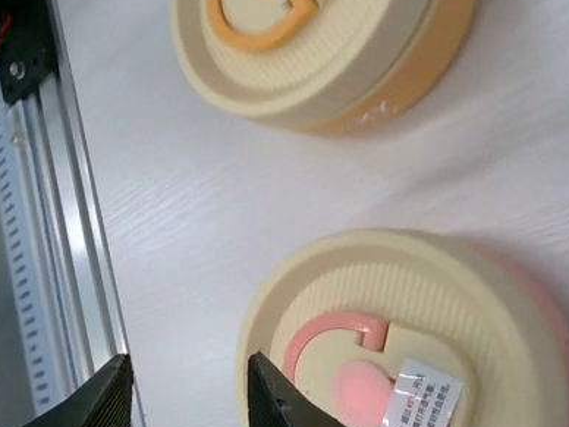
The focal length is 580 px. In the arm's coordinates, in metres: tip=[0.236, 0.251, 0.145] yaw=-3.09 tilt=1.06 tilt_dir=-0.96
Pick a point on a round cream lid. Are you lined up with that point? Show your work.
Round cream lid: at (291, 19)
Going straight down, the gripper lands at: (337, 339)
Error right in the image ≈ -0.020 m
Error up in the image ≈ 0.116 m
Image right, in the arm's axes = (cos(yaw), sin(yaw)) = (cos(-3.09), sin(-3.09)) = (-0.999, -0.052)
Image up, in the arm's axes = (-sin(yaw), cos(yaw)) = (0.052, -0.999)
Move = error right × image right + error up × image up = -0.020 × (-0.999, -0.052) + 0.116 × (0.052, -0.999) = (0.026, -0.115) m
New position = tip + move = (0.236, 0.251) + (0.026, -0.115) = (0.262, 0.136) m
Distance to move = √(0.026² + (-0.115)²) = 0.118 m
Lined up (within 0.02 m)? 0.118 ≥ 0.02, so no
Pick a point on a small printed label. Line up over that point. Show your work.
Small printed label: at (424, 399)
Going straight down, the gripper lands at: (337, 339)
Error right in the image ≈ 0.032 m
Error up in the image ≈ -0.017 m
Image right, in the arm's axes = (cos(yaw), sin(yaw)) = (cos(-3.09), sin(-3.09)) = (-0.999, -0.052)
Image up, in the arm's axes = (-sin(yaw), cos(yaw)) = (0.052, -0.999)
Move = error right × image right + error up × image up = 0.032 × (-0.999, -0.052) + (-0.017) × (0.052, -0.999) = (-0.033, 0.015) m
New position = tip + move = (0.236, 0.251) + (-0.033, 0.015) = (0.203, 0.266) m
Distance to move = √((-0.033)² + 0.015²) = 0.036 m
Lined up to begin with (within 0.02 m)? 0.036 ≥ 0.02, so no
